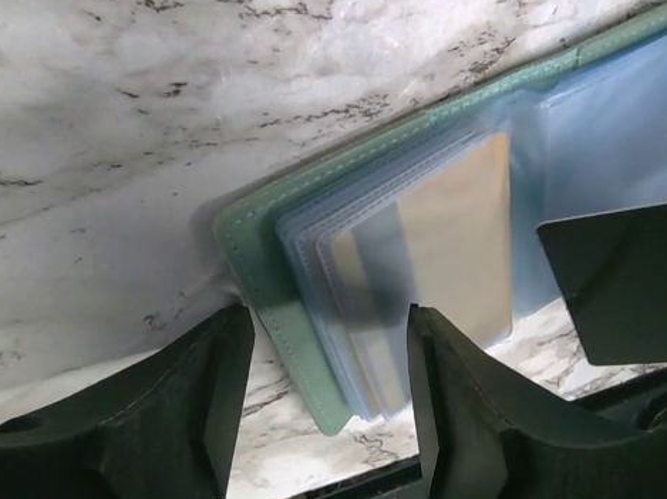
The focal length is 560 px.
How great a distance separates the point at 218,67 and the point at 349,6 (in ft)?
0.096

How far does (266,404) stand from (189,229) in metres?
0.078

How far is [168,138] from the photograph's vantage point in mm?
114

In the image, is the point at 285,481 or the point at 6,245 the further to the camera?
the point at 285,481

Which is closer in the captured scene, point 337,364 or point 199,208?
point 199,208

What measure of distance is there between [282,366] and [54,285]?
7.4 cm

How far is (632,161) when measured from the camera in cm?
17.1

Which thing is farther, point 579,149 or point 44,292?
point 579,149

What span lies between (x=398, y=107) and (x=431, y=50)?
0.049 ft

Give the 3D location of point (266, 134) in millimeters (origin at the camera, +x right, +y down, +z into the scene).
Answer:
(-15, -25, 123)

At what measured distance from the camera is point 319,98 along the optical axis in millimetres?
123

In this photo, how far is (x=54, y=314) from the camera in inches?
5.02

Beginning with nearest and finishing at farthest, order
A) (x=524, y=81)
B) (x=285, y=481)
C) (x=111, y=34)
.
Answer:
(x=111, y=34), (x=524, y=81), (x=285, y=481)

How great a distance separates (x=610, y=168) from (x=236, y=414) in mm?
130

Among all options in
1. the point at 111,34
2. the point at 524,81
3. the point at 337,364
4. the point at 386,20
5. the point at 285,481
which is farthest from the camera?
the point at 285,481

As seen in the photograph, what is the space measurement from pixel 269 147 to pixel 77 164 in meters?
0.039

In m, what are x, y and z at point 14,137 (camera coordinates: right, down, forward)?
(-0.057, -0.020, 0.101)

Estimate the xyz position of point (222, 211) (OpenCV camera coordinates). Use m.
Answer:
(-0.025, -0.009, 0.129)

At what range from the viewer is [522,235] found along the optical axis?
168 mm

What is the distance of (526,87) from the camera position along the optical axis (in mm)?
141

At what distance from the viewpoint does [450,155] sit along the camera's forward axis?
5.19 inches

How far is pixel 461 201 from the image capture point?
0.142m

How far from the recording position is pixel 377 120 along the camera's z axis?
0.133m
